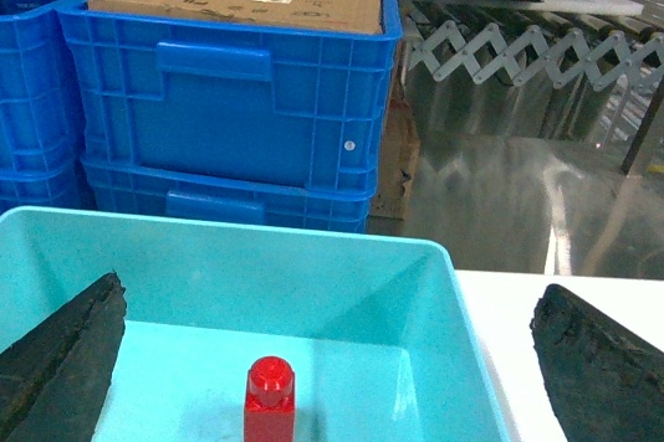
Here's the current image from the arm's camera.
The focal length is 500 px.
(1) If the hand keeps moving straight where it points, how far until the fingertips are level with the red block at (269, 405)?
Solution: ~11.3 centimetres
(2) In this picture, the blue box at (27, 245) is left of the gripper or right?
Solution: left
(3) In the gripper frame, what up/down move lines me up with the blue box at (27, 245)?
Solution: 15.4 centimetres down
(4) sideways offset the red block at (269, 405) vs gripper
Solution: 1.9 centimetres to the left
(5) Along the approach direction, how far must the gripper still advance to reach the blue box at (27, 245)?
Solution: ~21.4 centimetres
